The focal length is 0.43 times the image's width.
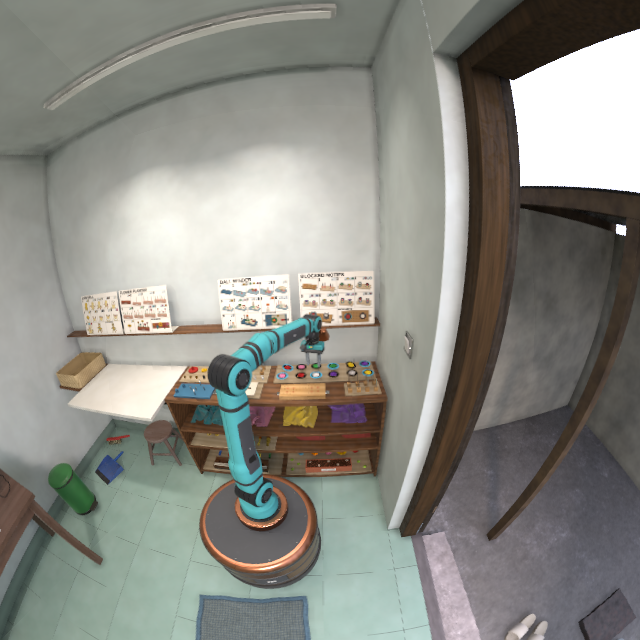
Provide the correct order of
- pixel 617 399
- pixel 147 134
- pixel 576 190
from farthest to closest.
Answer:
pixel 617 399 → pixel 147 134 → pixel 576 190

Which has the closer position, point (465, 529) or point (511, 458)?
point (465, 529)

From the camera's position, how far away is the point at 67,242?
1.397 m

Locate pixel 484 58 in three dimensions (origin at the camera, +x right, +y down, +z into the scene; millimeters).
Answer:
(395, -628, 350)

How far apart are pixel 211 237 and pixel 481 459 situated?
8.426 ft

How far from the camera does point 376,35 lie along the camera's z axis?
2.417 feet

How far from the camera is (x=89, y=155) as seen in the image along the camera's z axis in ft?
3.832

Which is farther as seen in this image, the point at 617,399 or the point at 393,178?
the point at 617,399

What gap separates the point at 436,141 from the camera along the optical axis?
60.4cm

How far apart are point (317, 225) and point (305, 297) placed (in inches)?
16.03

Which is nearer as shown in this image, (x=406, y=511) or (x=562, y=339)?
(x=406, y=511)

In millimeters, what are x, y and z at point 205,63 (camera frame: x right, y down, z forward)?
(-582, -1303, 862)

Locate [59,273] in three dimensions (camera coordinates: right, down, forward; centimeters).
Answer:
(-212.5, -37.9, 148.5)

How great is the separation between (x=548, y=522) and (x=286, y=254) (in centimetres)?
259.3

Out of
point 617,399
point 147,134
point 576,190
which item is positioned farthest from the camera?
point 617,399

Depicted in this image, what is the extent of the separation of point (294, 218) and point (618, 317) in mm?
1565

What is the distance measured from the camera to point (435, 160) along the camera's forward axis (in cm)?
63.8

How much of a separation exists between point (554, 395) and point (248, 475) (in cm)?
288.7

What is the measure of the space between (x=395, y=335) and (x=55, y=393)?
2.516 meters

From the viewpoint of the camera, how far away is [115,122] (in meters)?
1.103

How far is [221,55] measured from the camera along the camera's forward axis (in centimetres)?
82.3

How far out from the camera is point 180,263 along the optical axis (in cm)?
150.6

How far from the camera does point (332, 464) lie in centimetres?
170.3
